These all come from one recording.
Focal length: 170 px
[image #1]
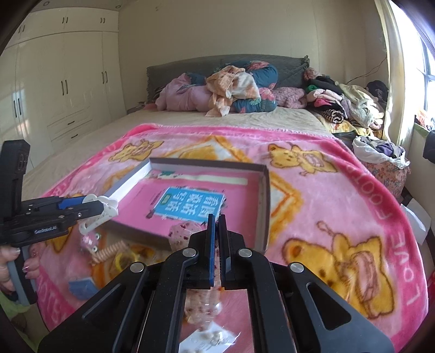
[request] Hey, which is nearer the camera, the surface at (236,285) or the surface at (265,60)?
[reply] the surface at (236,285)
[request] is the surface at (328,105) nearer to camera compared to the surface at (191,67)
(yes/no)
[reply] yes
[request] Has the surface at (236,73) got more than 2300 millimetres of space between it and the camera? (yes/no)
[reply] no
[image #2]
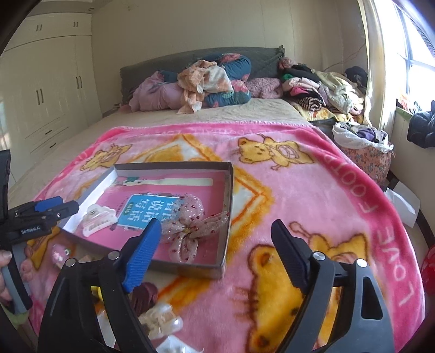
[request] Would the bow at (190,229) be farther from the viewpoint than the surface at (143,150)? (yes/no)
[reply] no
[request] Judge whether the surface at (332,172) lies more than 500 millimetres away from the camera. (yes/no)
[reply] no
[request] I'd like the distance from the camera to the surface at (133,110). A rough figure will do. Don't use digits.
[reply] one thousand four hundred thirteen millimetres
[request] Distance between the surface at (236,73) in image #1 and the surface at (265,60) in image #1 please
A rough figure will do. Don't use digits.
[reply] nine hundred five millimetres
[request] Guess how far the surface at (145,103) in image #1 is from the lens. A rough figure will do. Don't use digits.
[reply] two thousand two hundred seventy-one millimetres
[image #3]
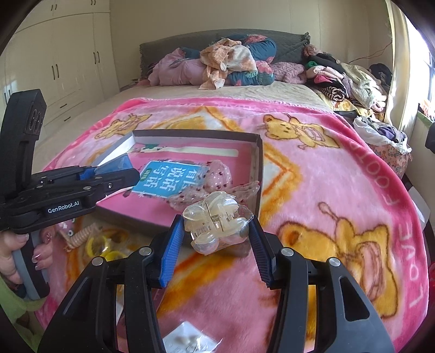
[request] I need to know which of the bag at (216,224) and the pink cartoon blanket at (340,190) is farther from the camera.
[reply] the pink cartoon blanket
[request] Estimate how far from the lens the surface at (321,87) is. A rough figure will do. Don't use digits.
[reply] one thousand sixty-nine millimetres
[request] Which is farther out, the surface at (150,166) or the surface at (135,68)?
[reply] the surface at (135,68)
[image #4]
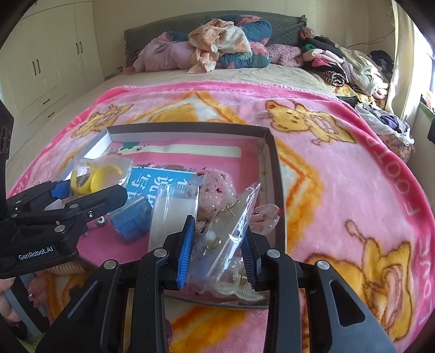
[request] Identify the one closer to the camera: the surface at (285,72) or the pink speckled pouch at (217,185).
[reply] the pink speckled pouch at (217,185)
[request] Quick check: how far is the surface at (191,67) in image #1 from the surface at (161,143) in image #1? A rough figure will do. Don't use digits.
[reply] one thousand seven hundred forty-six millimetres
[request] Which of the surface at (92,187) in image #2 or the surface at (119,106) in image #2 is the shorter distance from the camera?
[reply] the surface at (92,187) in image #2
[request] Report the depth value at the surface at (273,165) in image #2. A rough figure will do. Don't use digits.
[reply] three hundred seventy-eight millimetres
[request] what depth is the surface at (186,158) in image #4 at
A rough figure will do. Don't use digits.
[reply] two hundred forty-three millimetres
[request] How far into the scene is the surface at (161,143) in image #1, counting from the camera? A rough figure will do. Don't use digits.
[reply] six hundred three millimetres
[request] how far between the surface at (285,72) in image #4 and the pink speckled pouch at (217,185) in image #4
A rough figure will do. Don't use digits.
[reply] one thousand twenty-three millimetres
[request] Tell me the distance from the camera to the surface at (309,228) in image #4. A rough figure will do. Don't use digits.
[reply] one hundred fifty-two millimetres
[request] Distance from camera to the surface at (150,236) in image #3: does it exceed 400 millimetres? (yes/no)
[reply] no
